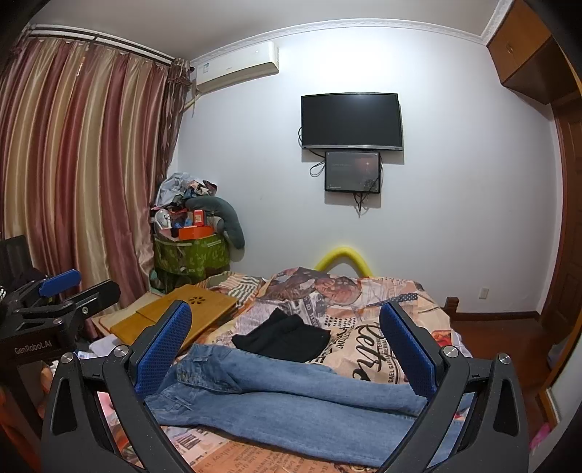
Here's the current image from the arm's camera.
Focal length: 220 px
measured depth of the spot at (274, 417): 0.291 meters
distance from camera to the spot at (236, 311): 1.030 meters
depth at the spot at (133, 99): 1.386 meters
